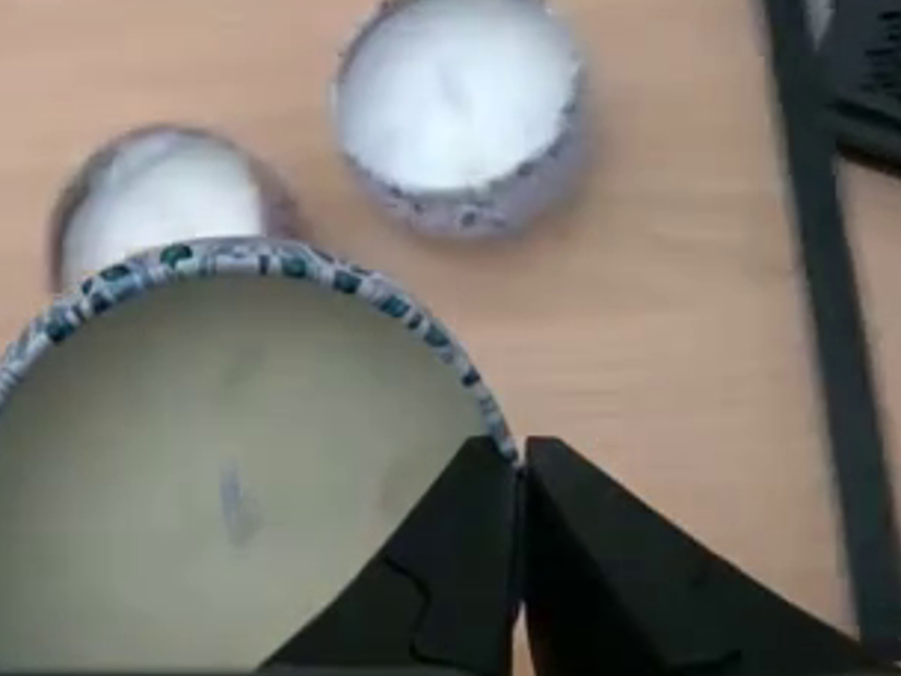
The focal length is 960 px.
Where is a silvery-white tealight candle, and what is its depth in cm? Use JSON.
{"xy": [457, 78], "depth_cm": 22.4}
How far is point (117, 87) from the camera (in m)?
0.29
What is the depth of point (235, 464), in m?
0.12
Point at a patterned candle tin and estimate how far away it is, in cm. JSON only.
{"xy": [214, 259], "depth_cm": 11.0}
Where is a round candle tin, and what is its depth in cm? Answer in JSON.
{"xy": [220, 419], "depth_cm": 11.8}
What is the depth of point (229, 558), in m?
0.12
